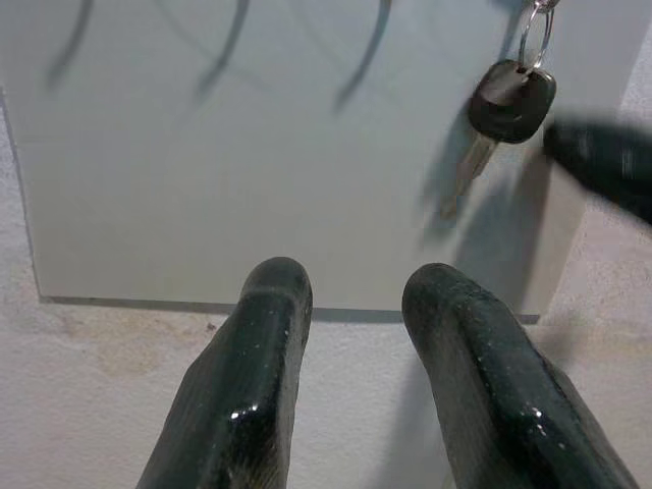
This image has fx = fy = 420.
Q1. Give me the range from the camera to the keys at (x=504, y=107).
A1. Around 0.184 m.

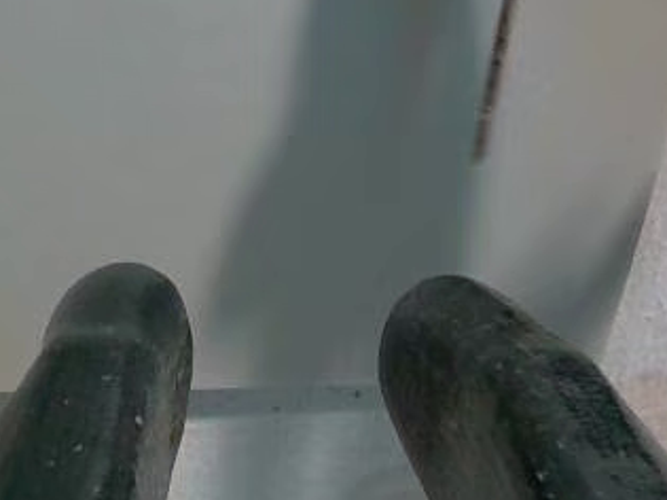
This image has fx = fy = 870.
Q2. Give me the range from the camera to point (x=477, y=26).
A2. Around 0.183 m.

